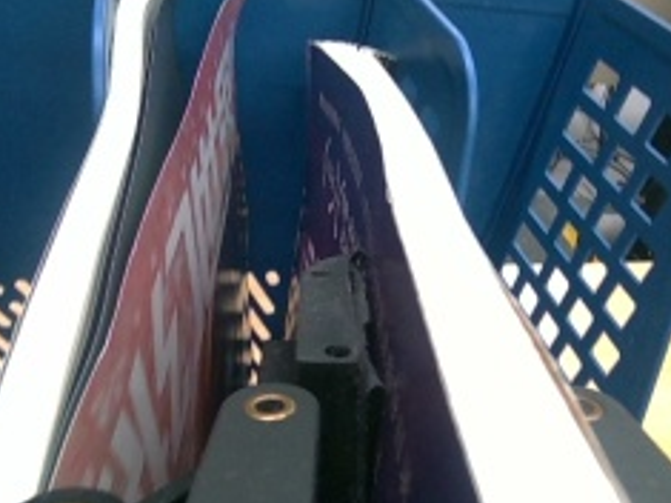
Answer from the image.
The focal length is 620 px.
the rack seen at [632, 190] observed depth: 210 mm
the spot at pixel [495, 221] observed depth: 285 mm
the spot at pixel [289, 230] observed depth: 262 mm
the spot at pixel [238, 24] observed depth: 202 mm
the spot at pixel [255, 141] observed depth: 231 mm
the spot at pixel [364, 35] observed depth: 212 mm
